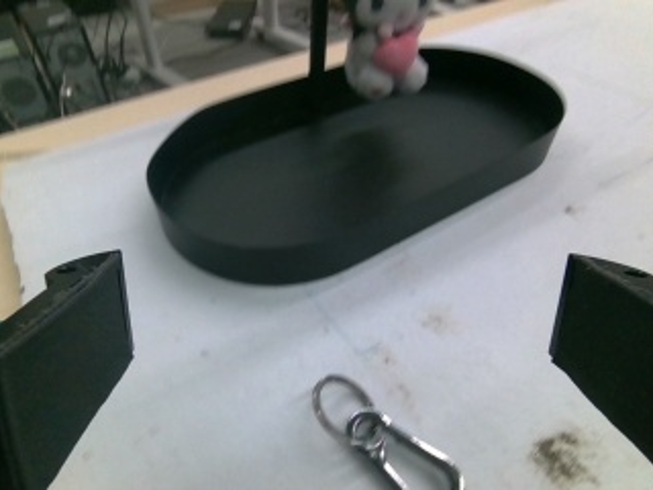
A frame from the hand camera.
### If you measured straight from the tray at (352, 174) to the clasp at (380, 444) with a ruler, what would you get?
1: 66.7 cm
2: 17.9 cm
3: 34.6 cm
2: 17.9 cm

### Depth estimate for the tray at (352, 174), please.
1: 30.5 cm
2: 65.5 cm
1: 30.5 cm

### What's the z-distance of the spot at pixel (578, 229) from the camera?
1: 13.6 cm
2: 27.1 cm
2: 27.1 cm

